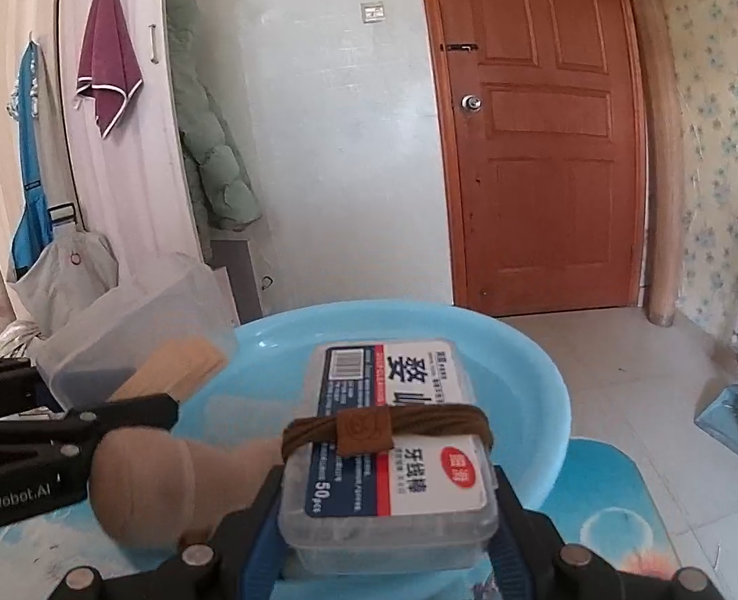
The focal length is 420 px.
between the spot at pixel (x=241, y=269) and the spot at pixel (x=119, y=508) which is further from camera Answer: the spot at pixel (x=241, y=269)
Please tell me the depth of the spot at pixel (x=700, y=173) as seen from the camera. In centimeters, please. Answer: 114.2 centimeters
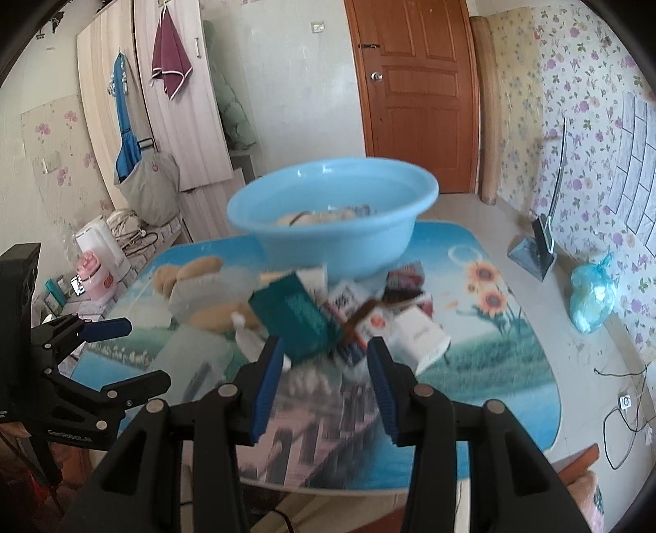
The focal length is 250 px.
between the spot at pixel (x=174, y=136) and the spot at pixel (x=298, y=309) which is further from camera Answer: the spot at pixel (x=174, y=136)
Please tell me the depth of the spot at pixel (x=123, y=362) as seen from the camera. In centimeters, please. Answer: 21.6 centimeters
